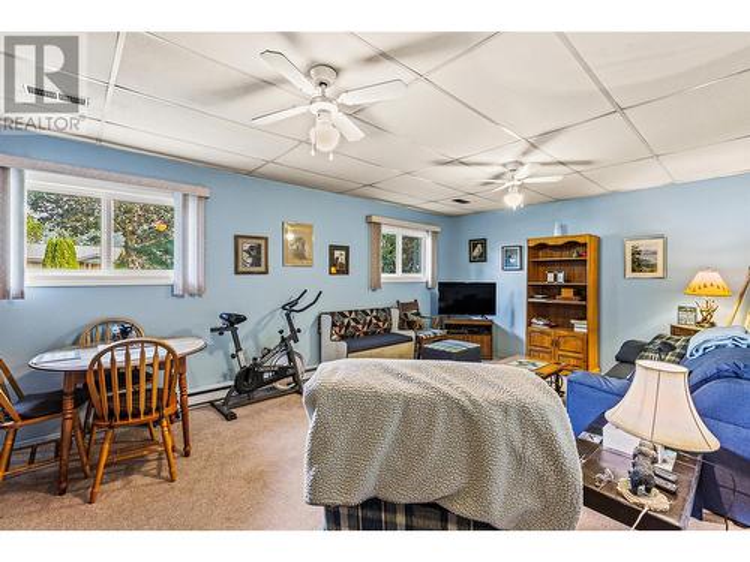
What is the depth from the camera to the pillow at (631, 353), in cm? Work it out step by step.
Opposite edges: (638, 340), (622, 363)
Actual size parallel to the image plane ≈ 30.6 cm
Size in pixels = √((638 - 622)² + (363 - 340)²) = 28 px
Focal length ≈ 340 px
Distance from the camera = focal length × actual size / size in pixels = 340 × 30.6 / 28 = 371.6 cm
